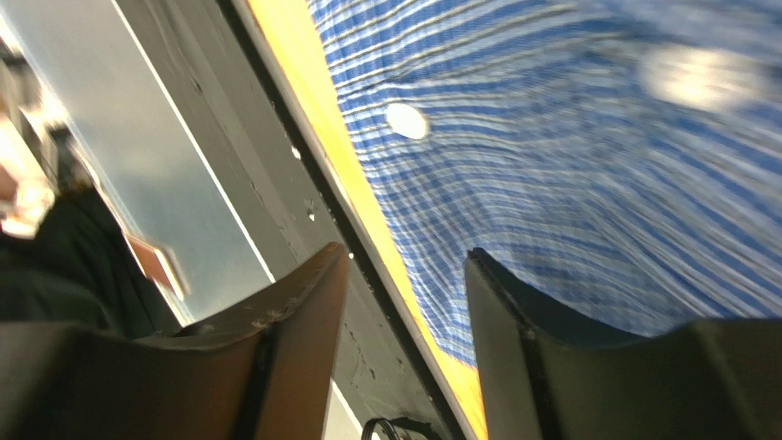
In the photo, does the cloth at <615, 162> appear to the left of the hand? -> No
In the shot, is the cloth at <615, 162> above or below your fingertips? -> Above
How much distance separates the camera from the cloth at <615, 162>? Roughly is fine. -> 11cm
